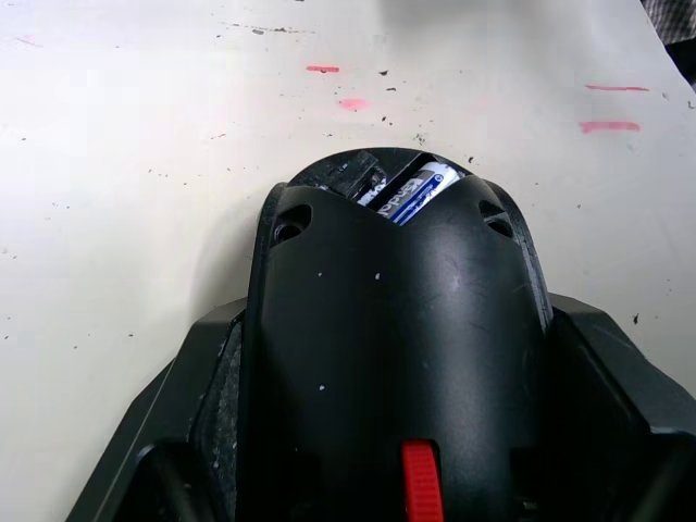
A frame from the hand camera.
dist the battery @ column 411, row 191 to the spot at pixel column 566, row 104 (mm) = 90
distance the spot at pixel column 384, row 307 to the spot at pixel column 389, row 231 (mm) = 16
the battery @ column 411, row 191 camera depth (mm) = 96
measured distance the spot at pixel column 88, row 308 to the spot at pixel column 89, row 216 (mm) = 28
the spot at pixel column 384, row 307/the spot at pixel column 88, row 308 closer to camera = spot at pixel column 384, row 307
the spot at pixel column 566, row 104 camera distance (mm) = 149
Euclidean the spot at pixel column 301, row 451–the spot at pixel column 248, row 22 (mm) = 159
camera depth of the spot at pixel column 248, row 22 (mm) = 164
